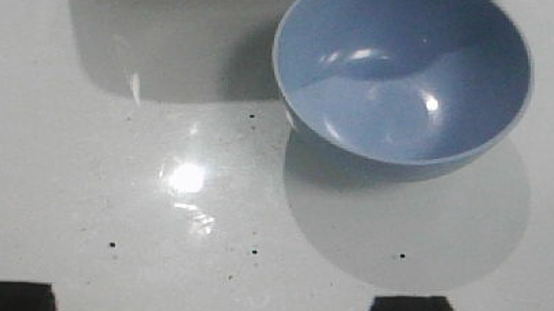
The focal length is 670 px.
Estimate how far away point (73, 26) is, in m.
0.452
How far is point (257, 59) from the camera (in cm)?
43.2
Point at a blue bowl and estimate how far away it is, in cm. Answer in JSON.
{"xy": [403, 69], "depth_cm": 41.3}
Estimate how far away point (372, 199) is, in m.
0.378
